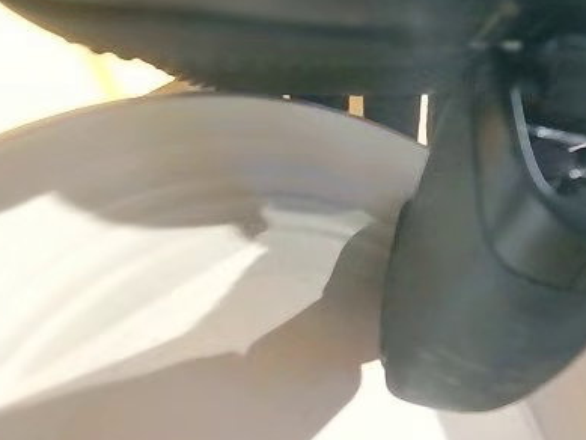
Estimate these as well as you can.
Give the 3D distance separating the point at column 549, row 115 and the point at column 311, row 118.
5.1 centimeters
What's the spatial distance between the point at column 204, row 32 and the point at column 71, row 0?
1.6 centimeters
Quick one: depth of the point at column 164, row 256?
10.8 centimeters
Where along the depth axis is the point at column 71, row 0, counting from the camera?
6.8 centimeters
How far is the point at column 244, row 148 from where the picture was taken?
10.1 centimeters
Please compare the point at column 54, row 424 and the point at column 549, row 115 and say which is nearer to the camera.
the point at column 549, row 115
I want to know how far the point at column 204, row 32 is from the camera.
6.9 centimeters
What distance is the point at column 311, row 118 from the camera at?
9.7 centimeters
